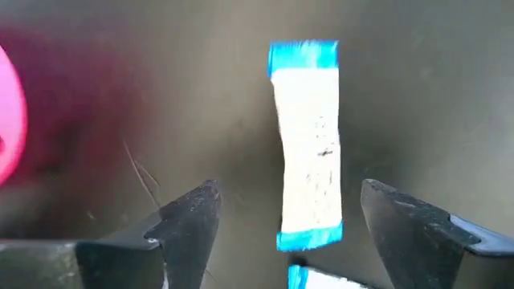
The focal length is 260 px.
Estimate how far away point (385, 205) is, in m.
0.08
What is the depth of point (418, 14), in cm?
11.9
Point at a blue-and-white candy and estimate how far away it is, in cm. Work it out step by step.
Location: (308, 144)
Opposite edges: (302, 41), (308, 249)
Size in pixels = sqrt((308 - 302)^2 + (249 - 41)^2) = 208 px
Actual size ≈ 10.5 cm
Distance from the camera = focal length * actual size / size in pixels = 260 * 10.5 / 208 = 13.1 cm
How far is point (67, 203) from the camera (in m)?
0.15
